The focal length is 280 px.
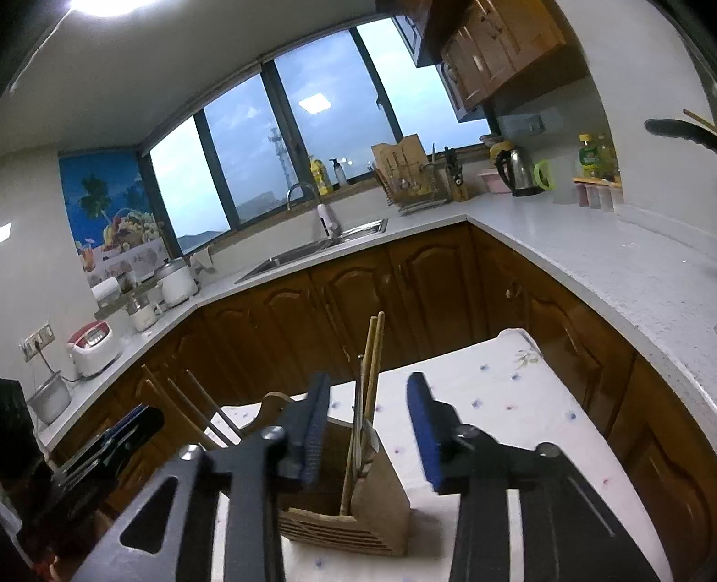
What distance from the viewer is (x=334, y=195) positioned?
1.485 m

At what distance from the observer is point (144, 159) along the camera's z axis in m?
1.576

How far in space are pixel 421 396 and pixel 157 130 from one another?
247.9 centimetres

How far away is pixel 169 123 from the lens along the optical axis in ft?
4.851

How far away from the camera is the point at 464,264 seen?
3.351 feet

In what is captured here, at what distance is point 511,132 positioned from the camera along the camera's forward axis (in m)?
1.206

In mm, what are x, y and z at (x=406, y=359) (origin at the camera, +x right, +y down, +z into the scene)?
(209, 299, 1192)

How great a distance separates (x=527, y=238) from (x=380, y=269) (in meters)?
0.623

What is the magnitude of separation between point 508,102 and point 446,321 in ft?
3.411

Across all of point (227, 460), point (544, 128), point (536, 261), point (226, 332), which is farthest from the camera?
point (226, 332)

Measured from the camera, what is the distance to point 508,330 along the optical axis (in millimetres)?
437

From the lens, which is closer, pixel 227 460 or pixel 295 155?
pixel 227 460

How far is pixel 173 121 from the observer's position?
4.822 feet

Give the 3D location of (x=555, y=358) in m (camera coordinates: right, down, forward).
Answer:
(0.397, 0.132, 0.455)

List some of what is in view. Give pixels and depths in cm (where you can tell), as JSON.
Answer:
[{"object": "thin metal handle", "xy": [358, 404]}, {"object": "wooden utensil holder", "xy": [358, 519], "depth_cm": 13.3}, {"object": "white counter", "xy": [611, 262]}]

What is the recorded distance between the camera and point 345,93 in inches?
54.51

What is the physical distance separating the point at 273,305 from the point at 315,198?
0.692 m

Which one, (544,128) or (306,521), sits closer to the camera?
(306,521)
